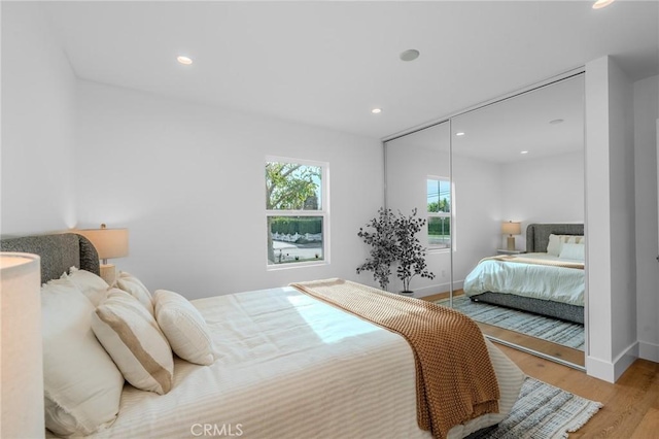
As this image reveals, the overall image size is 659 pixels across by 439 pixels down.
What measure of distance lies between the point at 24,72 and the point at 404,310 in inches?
98.1

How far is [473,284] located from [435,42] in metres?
2.57

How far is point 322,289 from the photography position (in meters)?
2.62

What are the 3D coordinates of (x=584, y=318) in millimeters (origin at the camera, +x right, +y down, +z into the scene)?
(2123, 828, 2449)

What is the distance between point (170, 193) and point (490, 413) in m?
3.15

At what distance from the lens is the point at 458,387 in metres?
1.50

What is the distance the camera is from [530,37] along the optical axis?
6.72ft

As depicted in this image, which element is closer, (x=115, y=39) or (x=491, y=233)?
(x=115, y=39)

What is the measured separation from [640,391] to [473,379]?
1624mm

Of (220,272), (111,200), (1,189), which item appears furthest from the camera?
(220,272)

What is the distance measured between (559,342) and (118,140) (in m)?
4.48

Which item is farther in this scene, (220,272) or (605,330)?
(220,272)

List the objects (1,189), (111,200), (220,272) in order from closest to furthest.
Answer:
(1,189), (111,200), (220,272)

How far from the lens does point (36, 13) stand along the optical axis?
1.65 metres

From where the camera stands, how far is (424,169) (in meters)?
3.86

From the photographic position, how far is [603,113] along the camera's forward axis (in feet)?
7.46

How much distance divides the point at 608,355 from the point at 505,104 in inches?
92.1

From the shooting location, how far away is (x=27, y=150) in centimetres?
150

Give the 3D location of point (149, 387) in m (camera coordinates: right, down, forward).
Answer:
(-0.67, 0.63, 1.10)

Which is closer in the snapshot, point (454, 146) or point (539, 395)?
point (539, 395)

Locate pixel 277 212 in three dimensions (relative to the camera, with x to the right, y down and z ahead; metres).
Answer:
(-0.66, -0.08, 3.72)

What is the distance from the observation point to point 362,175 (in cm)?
437

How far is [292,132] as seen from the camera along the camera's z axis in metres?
3.76
